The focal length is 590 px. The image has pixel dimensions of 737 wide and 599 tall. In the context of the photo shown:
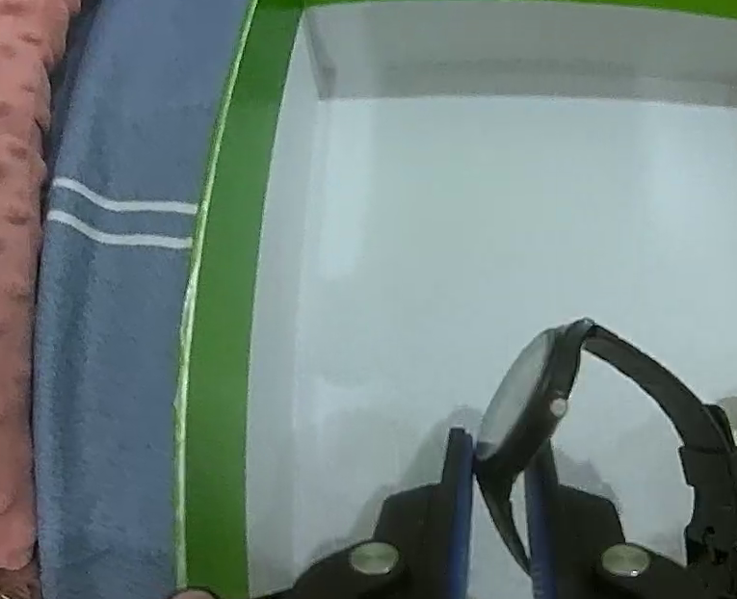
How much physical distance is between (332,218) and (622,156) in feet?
0.33

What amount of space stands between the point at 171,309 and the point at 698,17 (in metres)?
0.20

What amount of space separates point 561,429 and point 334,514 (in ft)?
0.23

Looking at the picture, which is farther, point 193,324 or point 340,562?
point 193,324

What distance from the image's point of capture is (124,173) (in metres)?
0.21

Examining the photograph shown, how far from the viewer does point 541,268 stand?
0.18 m

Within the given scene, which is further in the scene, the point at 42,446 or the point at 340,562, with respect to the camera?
the point at 42,446

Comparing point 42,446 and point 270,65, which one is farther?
point 42,446

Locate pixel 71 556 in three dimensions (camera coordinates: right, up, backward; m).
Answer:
(-0.104, -0.083, -0.168)

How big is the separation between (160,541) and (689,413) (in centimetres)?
15.6

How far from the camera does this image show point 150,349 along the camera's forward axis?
18.9 cm

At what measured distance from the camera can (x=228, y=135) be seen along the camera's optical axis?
12.5 centimetres

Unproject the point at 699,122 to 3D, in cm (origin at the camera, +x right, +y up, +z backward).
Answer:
(11.9, 6.6, -18.6)

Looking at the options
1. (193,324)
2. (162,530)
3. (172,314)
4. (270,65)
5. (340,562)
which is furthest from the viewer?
(172,314)

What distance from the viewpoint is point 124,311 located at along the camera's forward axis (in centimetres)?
19.5

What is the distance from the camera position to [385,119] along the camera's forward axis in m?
0.20

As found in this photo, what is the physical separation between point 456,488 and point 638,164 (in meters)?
0.14

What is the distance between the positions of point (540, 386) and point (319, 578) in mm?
50

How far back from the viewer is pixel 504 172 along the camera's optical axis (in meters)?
0.19

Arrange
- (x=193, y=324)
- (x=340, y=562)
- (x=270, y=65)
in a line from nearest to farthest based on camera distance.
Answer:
(x=340, y=562), (x=193, y=324), (x=270, y=65)

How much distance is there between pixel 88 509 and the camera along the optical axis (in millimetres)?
174

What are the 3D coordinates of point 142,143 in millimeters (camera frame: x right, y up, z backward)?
(-91, 60, -217)

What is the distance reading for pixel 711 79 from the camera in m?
0.18
